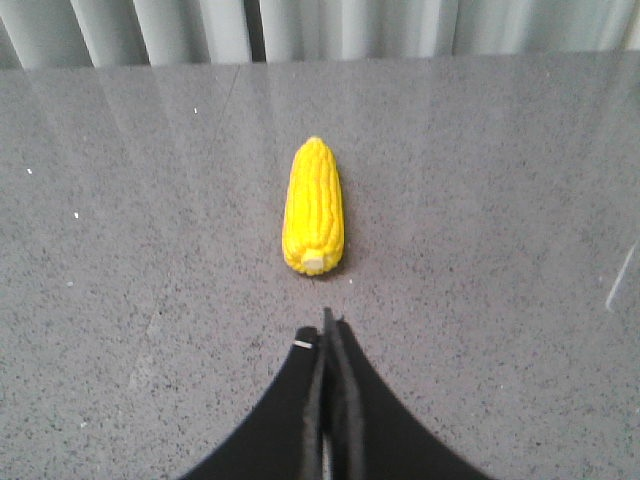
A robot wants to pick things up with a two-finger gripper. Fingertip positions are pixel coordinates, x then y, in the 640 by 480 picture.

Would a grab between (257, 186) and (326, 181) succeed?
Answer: No

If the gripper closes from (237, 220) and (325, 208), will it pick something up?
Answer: No

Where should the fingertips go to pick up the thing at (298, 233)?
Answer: [[277, 207], [352, 206]]

